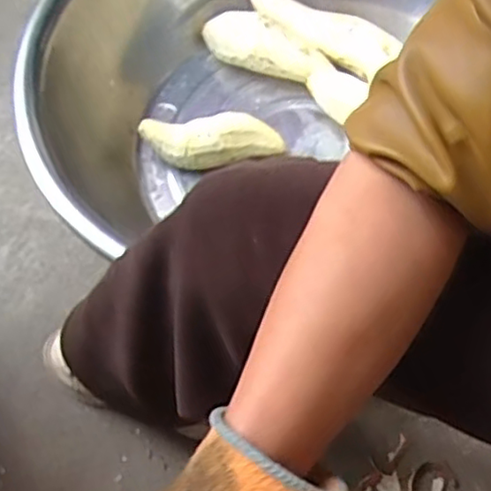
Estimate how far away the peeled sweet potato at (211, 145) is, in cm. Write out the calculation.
Edges: (150, 147), (280, 135)
Real span ~ 18.8 cm
Apparent span = sqrt((280 - 150)**2 + (147 - 135)**2) = 131 px
Focal length ~ 650 px
Depth = focal length * real span / apparent span = 650 * 18.8 / 131 = 93.3 cm
